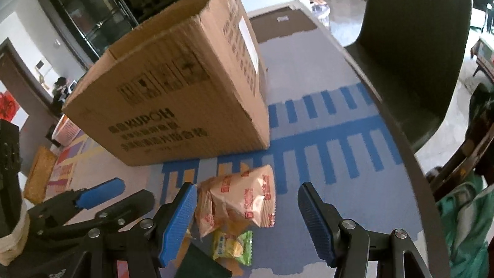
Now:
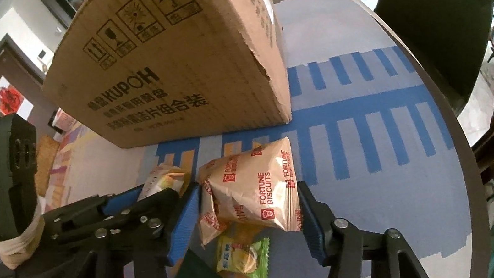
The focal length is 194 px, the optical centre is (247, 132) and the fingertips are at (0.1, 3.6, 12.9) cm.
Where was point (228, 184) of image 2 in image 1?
[223, 194]
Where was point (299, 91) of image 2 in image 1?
[276, 124]
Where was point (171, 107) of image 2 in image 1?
[180, 135]
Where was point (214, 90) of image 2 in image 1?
[214, 126]
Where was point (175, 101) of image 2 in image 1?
[184, 131]
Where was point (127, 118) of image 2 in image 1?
[141, 141]
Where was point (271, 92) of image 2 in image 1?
[253, 129]
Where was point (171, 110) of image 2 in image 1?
[179, 138]
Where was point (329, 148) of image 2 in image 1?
[297, 167]
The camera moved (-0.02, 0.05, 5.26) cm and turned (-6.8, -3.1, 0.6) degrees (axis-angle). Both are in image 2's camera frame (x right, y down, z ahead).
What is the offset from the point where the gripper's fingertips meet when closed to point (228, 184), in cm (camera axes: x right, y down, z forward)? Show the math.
In image 1: (223, 194)
Lens distortion: too large to triangulate
Depth by eye ≈ 10.4 cm
Right of the camera = (x − centre x) × depth / focal length = (228 − 247) × 10.4 / 194 = -1.0 cm
Down from the camera = (y − centre y) × depth / focal length = (184 − 132) × 10.4 / 194 = 2.8 cm
Offset = (right, down, depth) − fingertips = (-1.0, 2.8, 10.4) − (0.1, 3.6, 12.9) = (-1.1, -0.8, -2.5) cm
Would the fingertips close on that exact spot? maybe
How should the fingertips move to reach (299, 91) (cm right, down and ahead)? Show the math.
In image 1: (276, 124)
Lens distortion: too large to triangulate
Depth by eye ≈ 16.4 cm
Right of the camera ≈ 4.6 cm
Down from the camera ≈ -3.7 cm
Offset = (right, down, depth) − fingertips = (4.6, -3.7, 16.4) − (0.1, 3.6, 12.9) = (4.5, -7.3, 3.5) cm
Would the fingertips close on that exact spot? no
